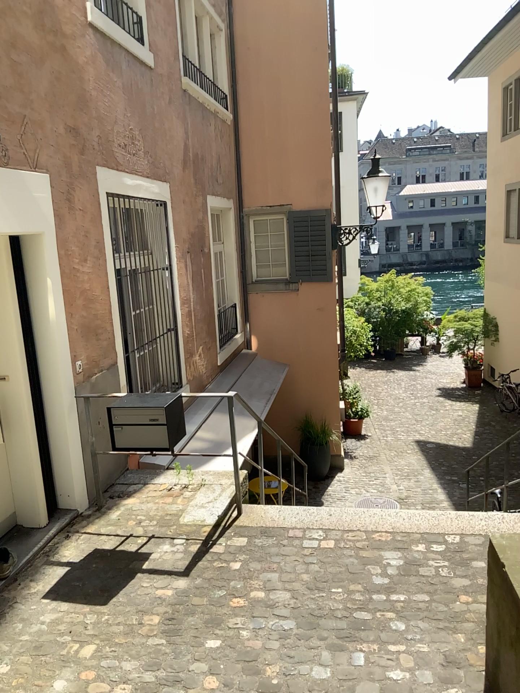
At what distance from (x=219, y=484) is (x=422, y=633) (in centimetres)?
213

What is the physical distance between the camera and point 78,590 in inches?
130

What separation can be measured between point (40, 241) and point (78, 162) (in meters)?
0.94

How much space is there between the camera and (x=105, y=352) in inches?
189

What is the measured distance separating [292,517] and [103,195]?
2.95 m

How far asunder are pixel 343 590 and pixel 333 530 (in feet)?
2.12

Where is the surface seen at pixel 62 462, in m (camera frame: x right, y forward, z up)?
(-1.46, 4.22, -0.87)

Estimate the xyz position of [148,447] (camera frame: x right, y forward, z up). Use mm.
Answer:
(-747, 3840, -681)

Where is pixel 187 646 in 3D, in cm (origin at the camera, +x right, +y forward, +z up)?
(-36, 279, -146)

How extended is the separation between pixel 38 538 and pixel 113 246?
94.7 inches

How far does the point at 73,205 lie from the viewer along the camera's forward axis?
427cm

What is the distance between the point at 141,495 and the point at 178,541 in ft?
2.64

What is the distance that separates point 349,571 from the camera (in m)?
3.33

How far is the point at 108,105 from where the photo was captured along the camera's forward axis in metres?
4.77

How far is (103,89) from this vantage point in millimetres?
4688

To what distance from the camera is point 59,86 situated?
4.10 metres

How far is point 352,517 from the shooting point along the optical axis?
155 inches

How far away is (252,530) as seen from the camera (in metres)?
3.85
